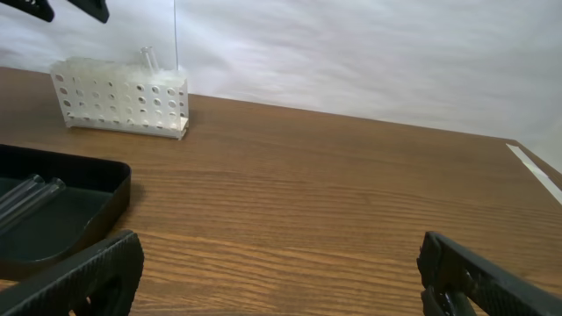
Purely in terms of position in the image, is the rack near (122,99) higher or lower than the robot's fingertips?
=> The rack near (122,99) is higher in the image.
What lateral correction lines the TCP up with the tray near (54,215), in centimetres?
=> Something like 24.7 centimetres to the left.
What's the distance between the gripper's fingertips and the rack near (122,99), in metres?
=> 0.423 metres in a straight line.
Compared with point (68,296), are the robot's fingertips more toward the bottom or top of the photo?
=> The robot's fingertips are nearer the top of the photo than point (68,296).
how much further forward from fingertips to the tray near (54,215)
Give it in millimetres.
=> 133 millimetres ahead.
